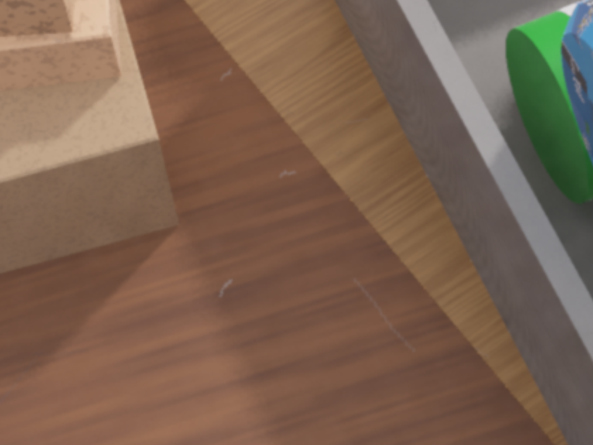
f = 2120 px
Operator: Say the depth of the surface at <300, 379>. Report lengths in meters. Leave out the unit.
Robot: 0.661
Operator: Say the depth of the surface at <230, 300>. Report lengths in meters. Leave out the unit.
Robot: 0.676
Operator: Say the depth of the surface at <569, 214>. Report lengths in meters. Leave out the unit.
Robot: 0.679
Operator: Say the depth of the surface at <86, 136>. Report lengths in meters. Leave out the unit.
Robot: 0.643
